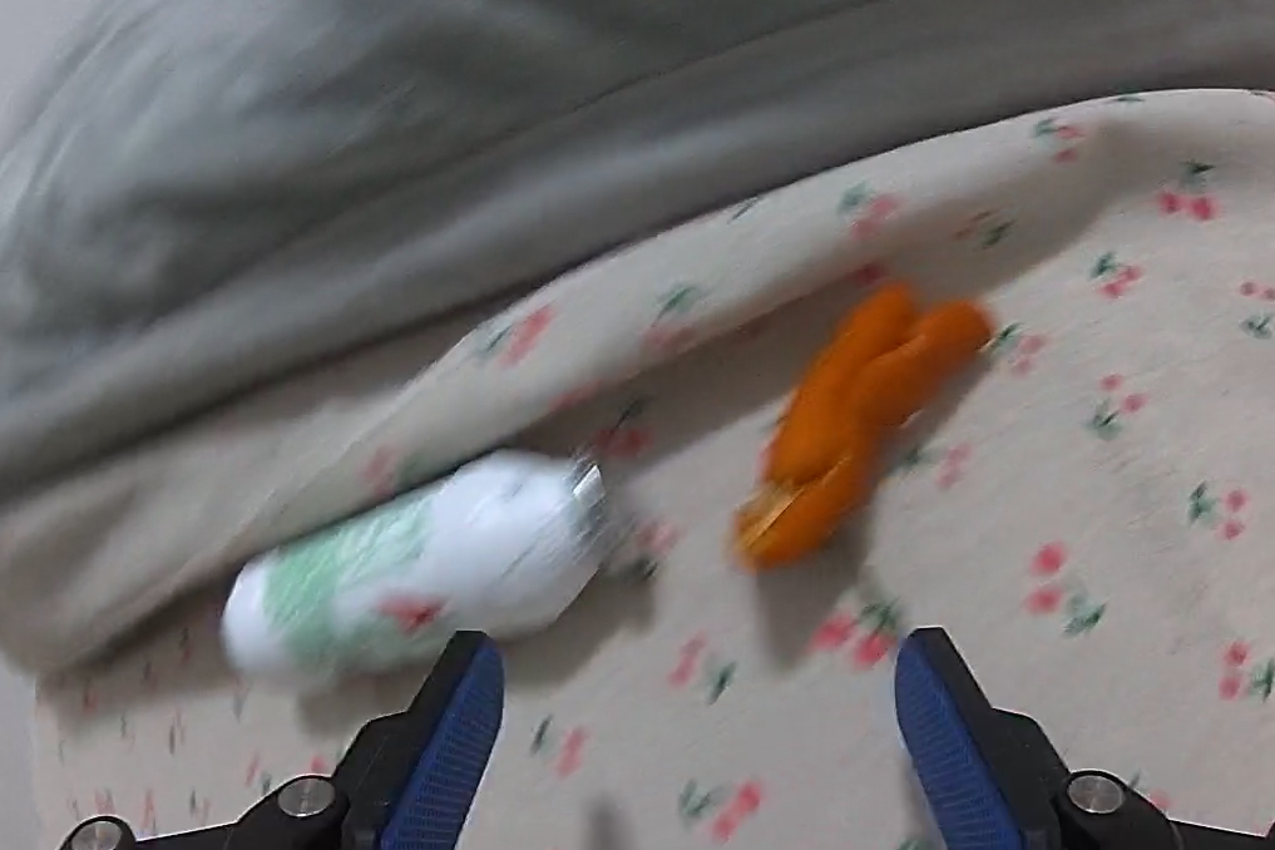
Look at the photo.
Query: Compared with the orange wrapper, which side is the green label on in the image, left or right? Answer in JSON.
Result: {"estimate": "left"}
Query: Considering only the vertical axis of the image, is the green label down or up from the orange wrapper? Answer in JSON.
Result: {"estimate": "down"}
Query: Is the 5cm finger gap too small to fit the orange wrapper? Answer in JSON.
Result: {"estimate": false}
